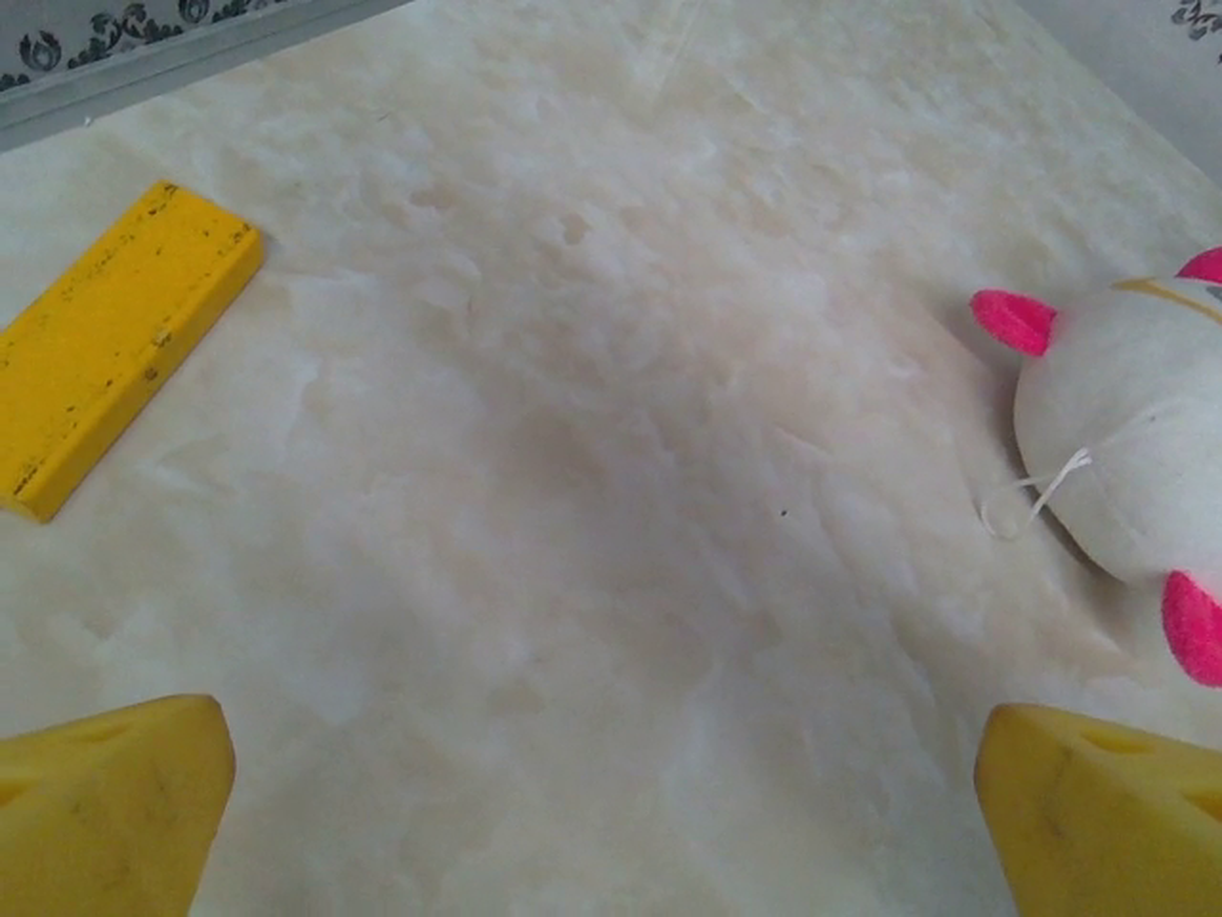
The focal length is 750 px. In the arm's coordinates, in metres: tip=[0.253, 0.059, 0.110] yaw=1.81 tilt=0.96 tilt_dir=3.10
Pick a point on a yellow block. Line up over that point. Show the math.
Yellow block: pixel (121, 342)
Where the gripper would land: (448, 780)
Gap right in the image ~ -0.091 m
Gap up in the image ~ 0.094 m
Image right, in the arm's axes = (cos(yaw), sin(yaw)) = (cos(1.81), sin(1.81)) = (-0.237, 0.972)
Image up, in the arm's axes = (-sin(yaw), cos(yaw)) = (-0.972, -0.237)
Move = gap right * image right + gap up * image up = -0.091 * (-0.237, 0.972) + 0.094 * (-0.972, -0.237) = (-0.070, -0.111) m
Goal = tip + move = (0.253, 0.059) + (-0.070, -0.111) = (0.183, -0.052) m
Distance to move = sqrt((-0.070)**2 + (-0.111)**2) = 0.131 m
Lined up already (within 0.02 m)? 0.131 >= 0.02, so no
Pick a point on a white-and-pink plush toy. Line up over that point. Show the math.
White-and-pink plush toy: pixel (1127, 430)
Where the gripper would land: (448, 780)
Gap right in the image ~ 0.186 m
Gap up in the image ~ 0.100 m
Image right, in the arm's axes = (cos(yaw), sin(yaw)) = (cos(1.81), sin(1.81)) = (-0.237, 0.972)
Image up, in the arm's axes = (-sin(yaw), cos(yaw)) = (-0.972, -0.237)
Move = gap right * image right + gap up * image up = 0.186 * (-0.237, 0.972) + 0.100 * (-0.972, -0.237) = (-0.141, 0.157) m
Goal = tip + move = (0.253, 0.059) + (-0.141, 0.157) = (0.112, 0.216) m
Distance to move = sqrt((-0.141)**2 + 0.157**2) = 0.211 m
Lined up already (within 0.02 m)? 0.211 >= 0.02, so no
